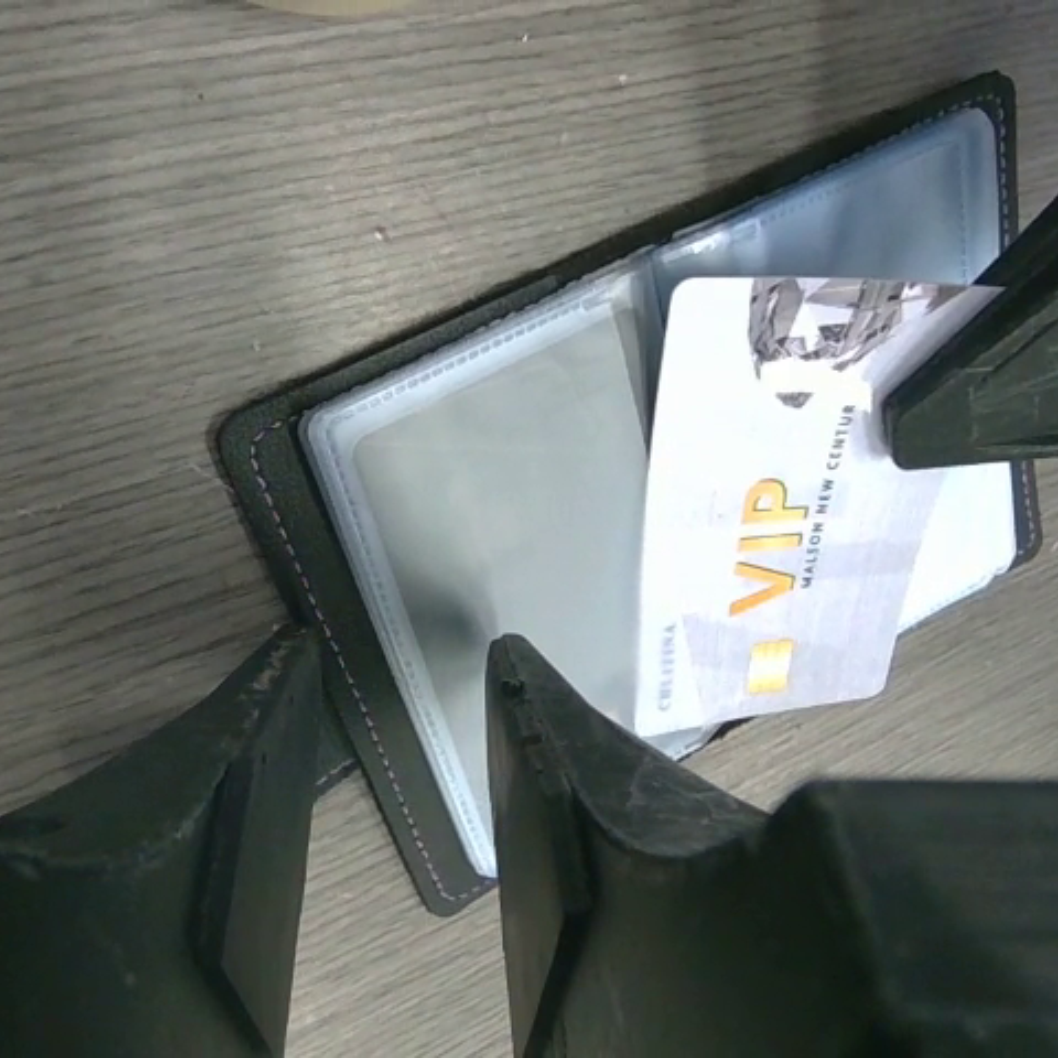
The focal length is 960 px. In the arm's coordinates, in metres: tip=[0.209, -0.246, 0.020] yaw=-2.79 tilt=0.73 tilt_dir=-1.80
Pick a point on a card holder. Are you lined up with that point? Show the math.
Card holder: at (437, 468)
Going straight down, the gripper lands at: (397, 648)
Gap right in the image ≈ 0.006 m
Gap up in the image ≈ 0.028 m
Image right, in the arm's axes = (cos(yaw), sin(yaw)) = (cos(-2.79), sin(-2.79)) = (-0.939, -0.344)
Image up, in the arm's axes = (-sin(yaw), cos(yaw)) = (0.344, -0.939)
Move = gap right * image right + gap up * image up = 0.006 * (-0.939, -0.344) + 0.028 * (0.344, -0.939) = (0.004, -0.028) m
Goal = tip + move = (0.209, -0.246) + (0.004, -0.028) = (0.213, -0.274) m
Distance to move = sqrt(0.004^2 + (-0.028)^2) = 0.028 m
Lined up (within 0.02 m)? 0.028 >= 0.02, so no
